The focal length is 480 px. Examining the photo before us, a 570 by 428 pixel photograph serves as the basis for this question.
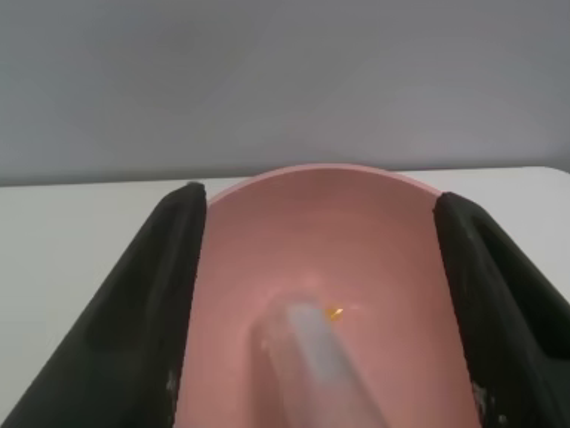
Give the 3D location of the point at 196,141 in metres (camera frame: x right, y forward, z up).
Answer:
(-0.051, 0.280, 0.042)

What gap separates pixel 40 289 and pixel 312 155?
0.562 feet

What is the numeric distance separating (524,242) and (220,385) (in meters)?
0.185

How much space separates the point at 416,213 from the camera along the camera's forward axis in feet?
0.681

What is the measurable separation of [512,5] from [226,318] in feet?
0.626

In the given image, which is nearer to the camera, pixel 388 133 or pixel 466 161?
pixel 388 133

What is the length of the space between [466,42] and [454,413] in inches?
6.63

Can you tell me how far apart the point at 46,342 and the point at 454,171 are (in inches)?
9.97

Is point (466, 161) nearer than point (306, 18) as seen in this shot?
No

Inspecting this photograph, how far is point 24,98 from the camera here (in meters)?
0.251

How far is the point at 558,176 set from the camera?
0.983 ft

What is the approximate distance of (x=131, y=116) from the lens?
0.262m

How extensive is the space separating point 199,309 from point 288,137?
0.393 feet

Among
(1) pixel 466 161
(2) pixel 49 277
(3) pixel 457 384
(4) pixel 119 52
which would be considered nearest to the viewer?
(3) pixel 457 384

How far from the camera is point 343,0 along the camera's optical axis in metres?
0.212

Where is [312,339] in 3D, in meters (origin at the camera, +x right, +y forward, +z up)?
(0.012, 0.215, -0.056)

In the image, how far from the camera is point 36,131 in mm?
270

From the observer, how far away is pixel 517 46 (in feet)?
0.770

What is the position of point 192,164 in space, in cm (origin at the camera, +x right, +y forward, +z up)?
(-5.7, 29.6, 3.0)

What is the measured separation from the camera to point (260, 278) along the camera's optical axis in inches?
9.03

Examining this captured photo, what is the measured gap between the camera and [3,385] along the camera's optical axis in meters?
0.230

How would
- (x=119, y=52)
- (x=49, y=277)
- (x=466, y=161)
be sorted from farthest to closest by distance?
(x=466, y=161), (x=49, y=277), (x=119, y=52)
